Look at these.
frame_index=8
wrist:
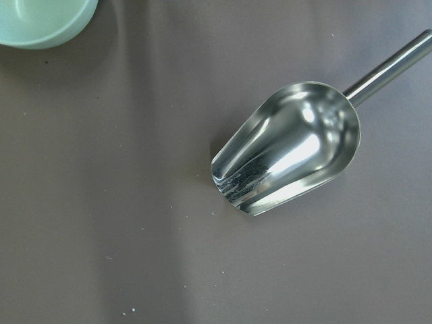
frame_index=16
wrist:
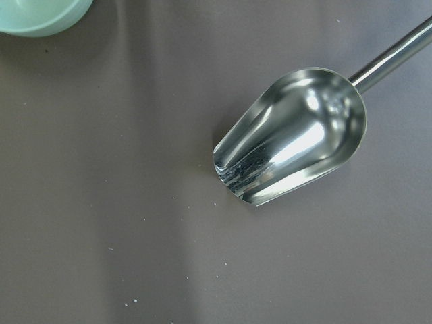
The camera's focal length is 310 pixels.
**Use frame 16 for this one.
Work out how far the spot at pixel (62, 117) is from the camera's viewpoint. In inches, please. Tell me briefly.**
The camera is 12.7 inches from the spot at pixel (62, 117).

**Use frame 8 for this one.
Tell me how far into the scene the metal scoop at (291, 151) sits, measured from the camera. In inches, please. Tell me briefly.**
12.1 inches or so.

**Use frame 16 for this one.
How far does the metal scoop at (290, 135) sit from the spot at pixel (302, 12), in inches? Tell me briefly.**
My estimate is 5.1 inches.

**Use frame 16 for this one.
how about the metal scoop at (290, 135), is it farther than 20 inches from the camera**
Nope.

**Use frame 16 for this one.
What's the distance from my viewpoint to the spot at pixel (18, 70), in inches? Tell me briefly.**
The camera is 12.7 inches from the spot at pixel (18, 70).

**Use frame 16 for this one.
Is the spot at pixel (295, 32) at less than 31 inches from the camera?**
Yep.

